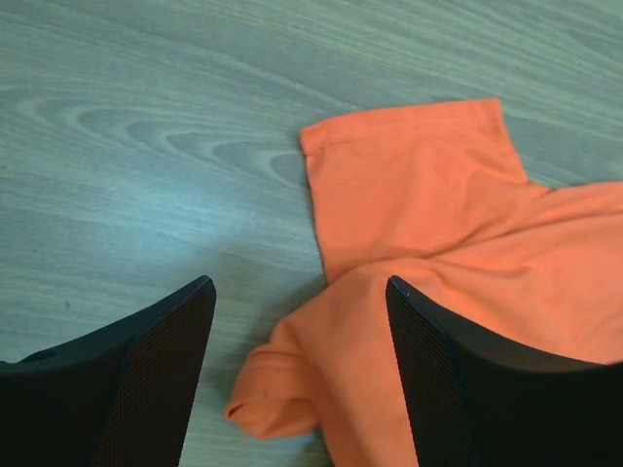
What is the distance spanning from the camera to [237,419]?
0.221 metres

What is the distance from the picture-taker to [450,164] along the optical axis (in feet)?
0.891

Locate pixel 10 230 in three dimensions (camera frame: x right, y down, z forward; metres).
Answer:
(-0.166, -0.005, 0.206)

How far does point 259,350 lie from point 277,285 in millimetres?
41

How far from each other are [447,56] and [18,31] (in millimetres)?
272

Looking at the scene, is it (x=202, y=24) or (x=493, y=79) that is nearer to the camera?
(x=202, y=24)

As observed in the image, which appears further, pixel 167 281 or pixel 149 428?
pixel 167 281

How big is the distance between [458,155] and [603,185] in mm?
135

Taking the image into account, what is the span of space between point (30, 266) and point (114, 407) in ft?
0.576

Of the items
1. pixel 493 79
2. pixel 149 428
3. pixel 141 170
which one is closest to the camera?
pixel 149 428

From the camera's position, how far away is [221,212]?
0.234 metres

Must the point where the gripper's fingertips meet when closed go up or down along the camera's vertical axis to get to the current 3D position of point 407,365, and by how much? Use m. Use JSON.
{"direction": "down", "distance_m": 0.024}

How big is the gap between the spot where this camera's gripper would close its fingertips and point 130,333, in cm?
7.1

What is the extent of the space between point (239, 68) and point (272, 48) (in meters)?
0.026

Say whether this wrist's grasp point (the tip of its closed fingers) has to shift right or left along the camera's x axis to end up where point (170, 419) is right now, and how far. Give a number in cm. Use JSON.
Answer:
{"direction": "left", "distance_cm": 3.5}

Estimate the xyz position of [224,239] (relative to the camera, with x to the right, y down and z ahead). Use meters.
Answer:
(-0.055, 0.000, 0.234)

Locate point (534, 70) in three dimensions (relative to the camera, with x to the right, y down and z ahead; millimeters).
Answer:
(174, -133, 298)

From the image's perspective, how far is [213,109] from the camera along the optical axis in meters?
0.235

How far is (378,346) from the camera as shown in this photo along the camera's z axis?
20.9 centimetres

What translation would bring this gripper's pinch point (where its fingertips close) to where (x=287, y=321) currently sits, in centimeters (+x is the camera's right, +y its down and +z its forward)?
(-1.0, 3.2, 7.5)

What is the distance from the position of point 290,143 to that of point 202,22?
0.300 ft

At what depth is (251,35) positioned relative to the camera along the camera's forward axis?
0.242m

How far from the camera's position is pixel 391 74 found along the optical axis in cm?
26.7

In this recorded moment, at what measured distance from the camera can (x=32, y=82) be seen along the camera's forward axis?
21.1 centimetres

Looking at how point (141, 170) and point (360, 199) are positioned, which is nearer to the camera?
point (141, 170)

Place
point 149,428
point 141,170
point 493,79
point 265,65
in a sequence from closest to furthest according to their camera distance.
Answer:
point 149,428
point 141,170
point 265,65
point 493,79

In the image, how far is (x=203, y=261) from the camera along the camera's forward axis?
0.231 metres
